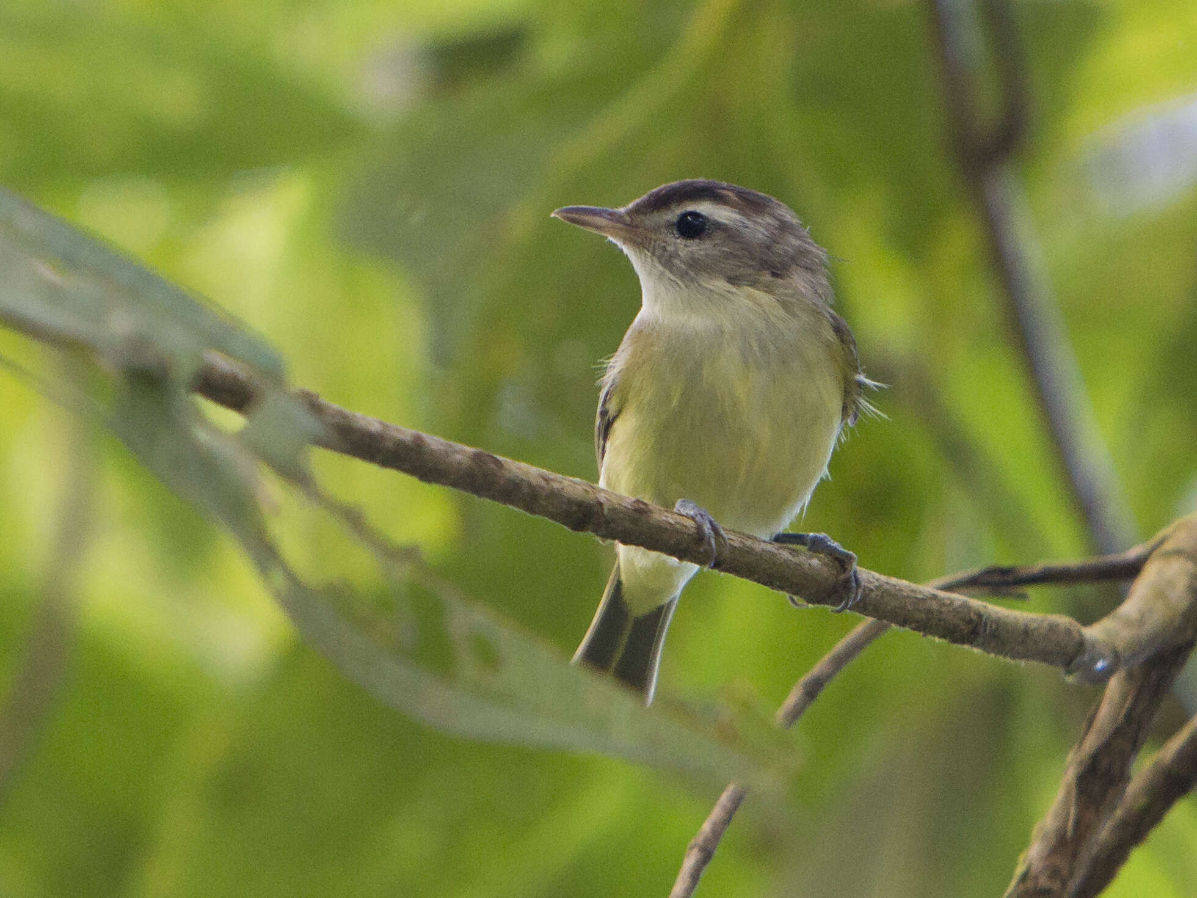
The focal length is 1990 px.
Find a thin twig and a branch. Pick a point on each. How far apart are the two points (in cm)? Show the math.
Thin twig: pixel (1058, 571), depth ≈ 37.8 cm
Branch: pixel (683, 534), depth ≈ 33.6 cm
Difference in the image plane ≈ 7.4 cm
Depth difference = 37.8 - 33.6 = 4.2 cm
Distance = √(difference in the image plane² + depth difference²) = √(7.4² + 4.2²) = 8.5 cm
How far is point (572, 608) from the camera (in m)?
0.551
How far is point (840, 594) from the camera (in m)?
0.368
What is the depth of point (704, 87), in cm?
51.7
